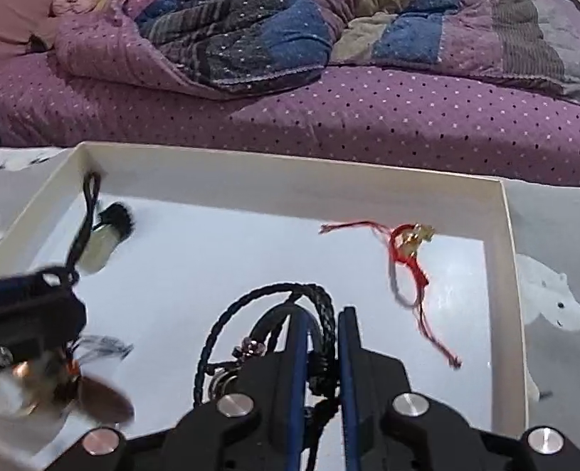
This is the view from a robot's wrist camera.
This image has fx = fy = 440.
### Between the point at (561, 5) and the point at (399, 356), which is at greater depth?
the point at (561, 5)

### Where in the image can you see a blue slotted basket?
not in this picture

### At which pixel can you see the tray, and how far away, in centimeters?
(507, 309), 21.5 centimeters

